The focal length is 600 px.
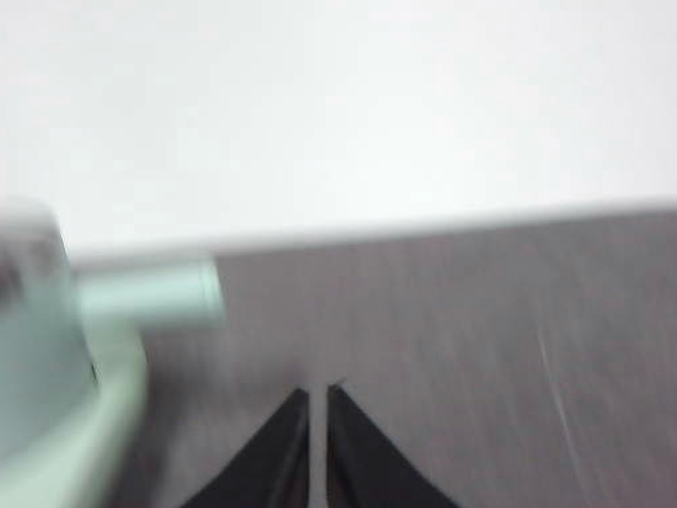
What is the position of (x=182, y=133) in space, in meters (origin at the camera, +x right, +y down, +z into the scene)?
(-0.184, -0.142, 0.704)

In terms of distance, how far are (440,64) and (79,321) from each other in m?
0.51

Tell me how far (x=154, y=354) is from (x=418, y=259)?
0.970ft

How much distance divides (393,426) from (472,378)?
7.9cm

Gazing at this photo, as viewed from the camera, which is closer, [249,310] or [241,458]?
[241,458]

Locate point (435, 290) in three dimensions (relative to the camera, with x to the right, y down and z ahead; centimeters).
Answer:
(9.2, 3.5, 57.4)

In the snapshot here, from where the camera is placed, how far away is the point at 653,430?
1.207 feet

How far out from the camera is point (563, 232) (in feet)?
2.29

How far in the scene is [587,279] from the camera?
57.2cm

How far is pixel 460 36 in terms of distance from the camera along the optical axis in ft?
2.22

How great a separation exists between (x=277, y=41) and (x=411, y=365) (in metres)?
0.41

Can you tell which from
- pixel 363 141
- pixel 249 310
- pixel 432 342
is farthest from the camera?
pixel 363 141

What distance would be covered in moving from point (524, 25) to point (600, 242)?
25.1cm

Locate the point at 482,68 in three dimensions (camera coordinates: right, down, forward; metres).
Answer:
(0.161, -0.209, 0.688)

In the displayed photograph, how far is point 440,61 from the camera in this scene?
684mm

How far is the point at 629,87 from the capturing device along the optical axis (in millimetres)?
696

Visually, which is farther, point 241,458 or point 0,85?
point 0,85

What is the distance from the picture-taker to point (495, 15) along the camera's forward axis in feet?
2.19

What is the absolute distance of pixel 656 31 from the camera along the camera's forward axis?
677mm

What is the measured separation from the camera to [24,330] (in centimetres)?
29.3

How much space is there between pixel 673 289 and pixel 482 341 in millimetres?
193

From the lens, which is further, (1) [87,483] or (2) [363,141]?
(2) [363,141]

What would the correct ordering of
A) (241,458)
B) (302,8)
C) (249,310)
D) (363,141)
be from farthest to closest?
(363,141)
(302,8)
(249,310)
(241,458)
